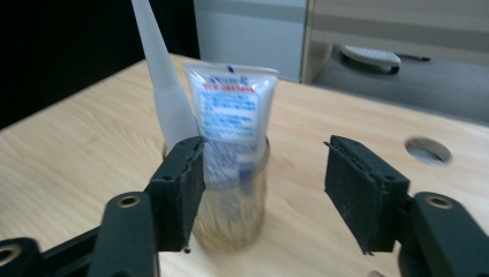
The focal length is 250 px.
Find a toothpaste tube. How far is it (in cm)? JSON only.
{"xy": [231, 89], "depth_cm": 14.0}
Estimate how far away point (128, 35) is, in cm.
135.9
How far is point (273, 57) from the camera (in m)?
1.457
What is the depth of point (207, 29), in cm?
157.4
